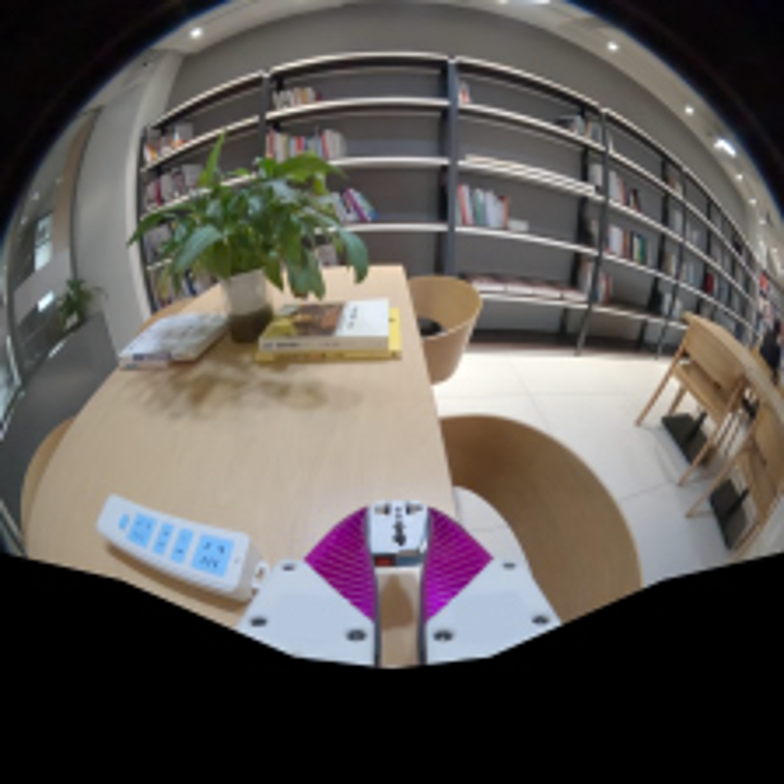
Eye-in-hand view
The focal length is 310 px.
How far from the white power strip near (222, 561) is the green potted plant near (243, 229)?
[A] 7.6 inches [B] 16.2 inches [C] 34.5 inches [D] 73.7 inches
B

